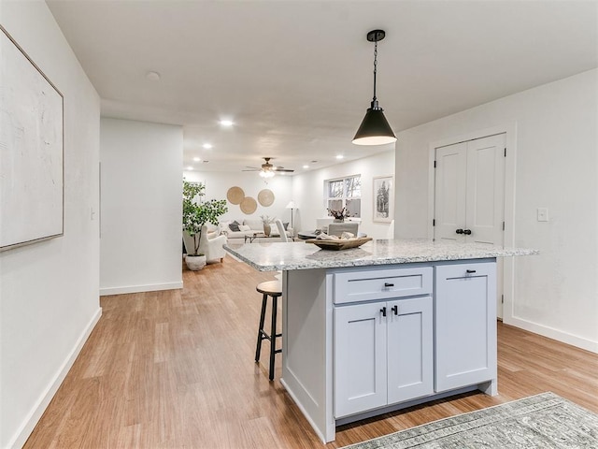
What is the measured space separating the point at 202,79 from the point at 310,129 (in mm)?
2253

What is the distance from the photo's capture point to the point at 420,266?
1.93 meters

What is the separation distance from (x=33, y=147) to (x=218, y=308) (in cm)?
274

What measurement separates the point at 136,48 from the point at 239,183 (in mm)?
8774

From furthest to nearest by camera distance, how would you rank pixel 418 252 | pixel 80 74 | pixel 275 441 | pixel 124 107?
pixel 124 107, pixel 80 74, pixel 418 252, pixel 275 441

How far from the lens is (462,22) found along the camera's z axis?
2193 mm

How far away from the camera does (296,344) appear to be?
209 cm

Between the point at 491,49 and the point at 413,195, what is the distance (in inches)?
100

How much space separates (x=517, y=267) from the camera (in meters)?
3.51

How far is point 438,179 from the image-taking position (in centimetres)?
448

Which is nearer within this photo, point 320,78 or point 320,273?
point 320,273

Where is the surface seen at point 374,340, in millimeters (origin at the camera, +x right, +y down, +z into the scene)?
(400, 619, 1814)

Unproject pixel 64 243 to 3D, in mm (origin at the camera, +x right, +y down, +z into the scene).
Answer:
(-1666, 136, 2426)

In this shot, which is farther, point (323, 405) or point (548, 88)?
point (548, 88)

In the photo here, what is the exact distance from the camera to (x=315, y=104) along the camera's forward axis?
3859 mm

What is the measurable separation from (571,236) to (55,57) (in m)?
4.30

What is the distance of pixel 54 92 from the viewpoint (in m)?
2.13

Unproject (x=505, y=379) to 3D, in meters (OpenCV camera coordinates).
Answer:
(1.45, 1.08, 2.38)

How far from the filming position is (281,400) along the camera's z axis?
2.11 m

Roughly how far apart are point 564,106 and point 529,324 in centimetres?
208

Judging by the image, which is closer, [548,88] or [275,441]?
[275,441]

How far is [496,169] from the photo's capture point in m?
3.71

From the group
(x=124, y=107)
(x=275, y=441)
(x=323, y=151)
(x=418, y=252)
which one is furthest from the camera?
(x=323, y=151)
